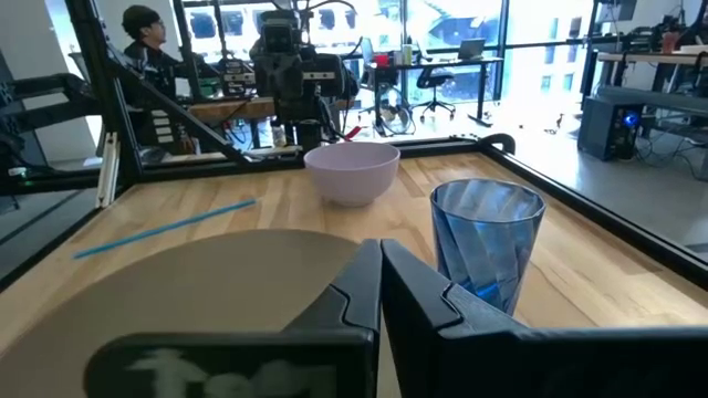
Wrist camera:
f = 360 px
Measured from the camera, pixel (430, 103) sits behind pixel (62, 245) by 3.64 meters.
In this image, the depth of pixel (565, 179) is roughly 2.65 meters.
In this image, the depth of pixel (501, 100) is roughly 4.43 meters.
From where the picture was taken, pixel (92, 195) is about 0.68 meters away.
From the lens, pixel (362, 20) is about 3.89 meters away.
